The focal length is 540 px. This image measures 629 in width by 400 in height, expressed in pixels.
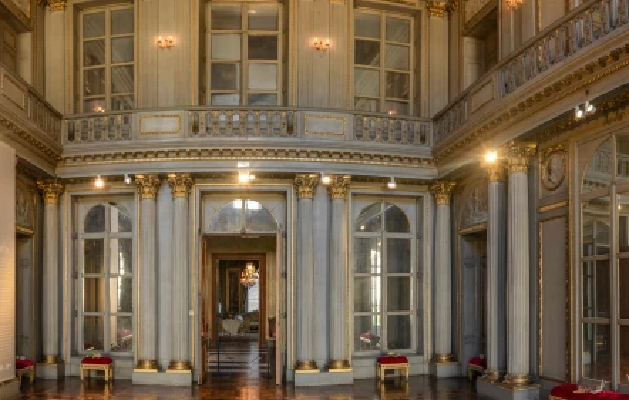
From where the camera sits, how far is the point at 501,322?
9884 mm

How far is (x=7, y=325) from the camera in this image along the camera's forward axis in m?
8.38

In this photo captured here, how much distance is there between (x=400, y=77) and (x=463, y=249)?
3.95m

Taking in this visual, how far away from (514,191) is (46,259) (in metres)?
8.90

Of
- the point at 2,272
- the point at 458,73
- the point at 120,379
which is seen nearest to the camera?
the point at 2,272

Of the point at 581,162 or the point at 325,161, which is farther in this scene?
the point at 325,161

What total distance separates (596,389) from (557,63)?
179 inches

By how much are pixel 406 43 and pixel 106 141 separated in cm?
678

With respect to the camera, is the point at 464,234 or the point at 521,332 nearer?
the point at 521,332

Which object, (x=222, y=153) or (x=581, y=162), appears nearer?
(x=581, y=162)

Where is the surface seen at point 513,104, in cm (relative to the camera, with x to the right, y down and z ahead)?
(298, -143, 897)

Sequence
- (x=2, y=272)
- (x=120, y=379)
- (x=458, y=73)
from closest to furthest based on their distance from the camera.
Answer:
(x=2, y=272) → (x=120, y=379) → (x=458, y=73)

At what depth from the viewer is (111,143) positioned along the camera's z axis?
10.4 meters

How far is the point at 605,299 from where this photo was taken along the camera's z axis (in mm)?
8094

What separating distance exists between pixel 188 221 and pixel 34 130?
10.7 ft

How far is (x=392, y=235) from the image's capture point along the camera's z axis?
38.0 feet

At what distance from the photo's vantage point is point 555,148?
924cm

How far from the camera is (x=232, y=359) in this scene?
13.5m

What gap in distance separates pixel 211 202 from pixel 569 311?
6460mm

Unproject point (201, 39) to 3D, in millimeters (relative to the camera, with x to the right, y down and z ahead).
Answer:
(-2401, -3323, 11335)

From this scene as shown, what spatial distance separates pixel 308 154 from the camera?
10684 mm

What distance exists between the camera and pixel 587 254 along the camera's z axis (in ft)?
27.8

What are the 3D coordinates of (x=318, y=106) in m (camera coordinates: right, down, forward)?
(0.01, -1.88, 11.30)
